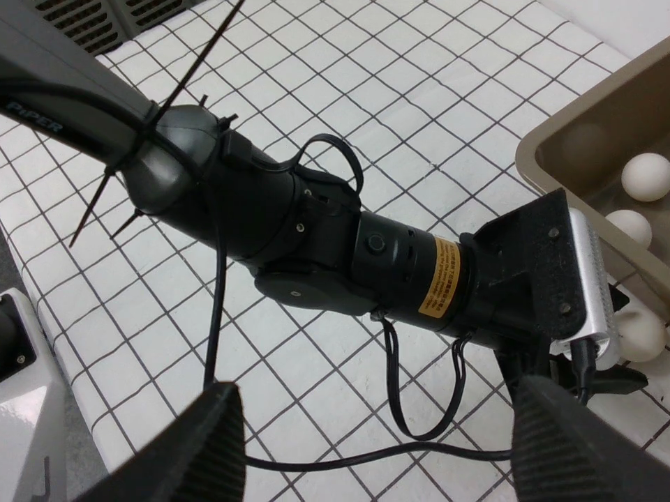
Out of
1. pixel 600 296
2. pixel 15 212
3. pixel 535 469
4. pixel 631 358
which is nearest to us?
pixel 535 469

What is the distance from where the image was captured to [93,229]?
532mm

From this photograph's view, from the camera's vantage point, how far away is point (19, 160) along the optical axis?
0.59 m

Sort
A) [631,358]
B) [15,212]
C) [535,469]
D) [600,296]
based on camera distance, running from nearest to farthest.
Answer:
[535,469], [600,296], [631,358], [15,212]

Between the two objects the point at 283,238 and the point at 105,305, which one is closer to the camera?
the point at 283,238

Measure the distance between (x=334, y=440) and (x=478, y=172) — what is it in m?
0.25

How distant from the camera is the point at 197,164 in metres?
0.27

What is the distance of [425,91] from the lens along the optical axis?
0.59m

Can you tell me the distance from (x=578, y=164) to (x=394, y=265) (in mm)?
225

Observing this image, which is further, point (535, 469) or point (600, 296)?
point (600, 296)

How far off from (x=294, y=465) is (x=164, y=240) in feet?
0.72

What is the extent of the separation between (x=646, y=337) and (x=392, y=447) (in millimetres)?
170

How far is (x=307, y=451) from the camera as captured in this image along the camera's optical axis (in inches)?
15.72

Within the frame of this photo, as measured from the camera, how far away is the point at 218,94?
2.035 ft

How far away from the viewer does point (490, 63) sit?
61.1 cm

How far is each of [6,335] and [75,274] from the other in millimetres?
73

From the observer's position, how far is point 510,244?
1.035ft

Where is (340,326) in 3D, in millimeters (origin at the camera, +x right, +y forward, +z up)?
(4, 445, -53)

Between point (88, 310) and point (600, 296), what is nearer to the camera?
point (600, 296)

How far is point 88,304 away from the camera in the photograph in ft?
1.60

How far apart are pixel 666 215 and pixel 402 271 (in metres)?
0.27

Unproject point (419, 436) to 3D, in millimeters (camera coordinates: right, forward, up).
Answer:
(52, 391, -115)

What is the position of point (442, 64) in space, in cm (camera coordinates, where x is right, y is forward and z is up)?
(10.4, 61.6, 18.1)
